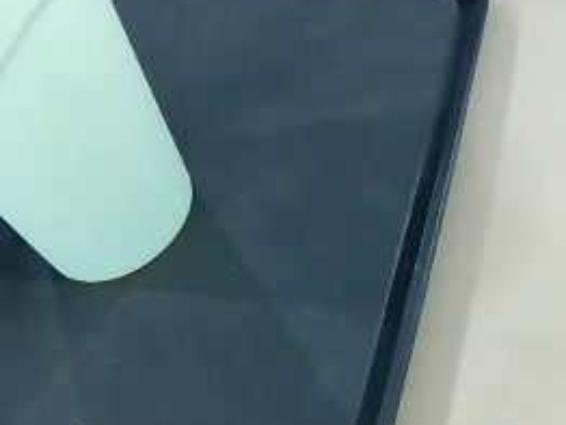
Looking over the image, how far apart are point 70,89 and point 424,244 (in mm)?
120

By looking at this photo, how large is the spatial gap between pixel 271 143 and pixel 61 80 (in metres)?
0.10

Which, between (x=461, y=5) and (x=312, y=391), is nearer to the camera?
(x=312, y=391)

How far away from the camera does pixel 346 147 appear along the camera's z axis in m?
0.30

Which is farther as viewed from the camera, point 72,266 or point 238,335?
point 72,266

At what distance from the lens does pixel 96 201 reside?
257 millimetres

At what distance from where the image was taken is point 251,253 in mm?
277

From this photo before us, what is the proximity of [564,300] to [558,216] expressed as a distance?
0.110 ft

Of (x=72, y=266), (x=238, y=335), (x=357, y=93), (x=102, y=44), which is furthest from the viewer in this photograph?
(x=357, y=93)

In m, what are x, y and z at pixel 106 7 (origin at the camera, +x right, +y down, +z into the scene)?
(-0.055, -0.064, 0.234)

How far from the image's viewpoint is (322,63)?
0.33 m

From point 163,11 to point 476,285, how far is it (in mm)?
229

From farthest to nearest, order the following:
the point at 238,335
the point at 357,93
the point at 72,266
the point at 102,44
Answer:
1. the point at 357,93
2. the point at 72,266
3. the point at 238,335
4. the point at 102,44

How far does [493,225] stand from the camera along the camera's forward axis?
0.26 m

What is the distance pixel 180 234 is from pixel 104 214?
0.122 ft

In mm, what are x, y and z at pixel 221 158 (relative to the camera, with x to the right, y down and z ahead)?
(-25, -22, 310)

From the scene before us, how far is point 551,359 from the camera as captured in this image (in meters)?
0.22

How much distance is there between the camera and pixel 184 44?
0.37 metres

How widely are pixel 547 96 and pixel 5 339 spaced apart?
22.8 centimetres

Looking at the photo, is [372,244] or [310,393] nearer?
[310,393]

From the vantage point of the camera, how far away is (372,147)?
29.3cm

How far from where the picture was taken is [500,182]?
270 mm

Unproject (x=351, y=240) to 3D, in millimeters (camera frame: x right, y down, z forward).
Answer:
(23, 10, 268)
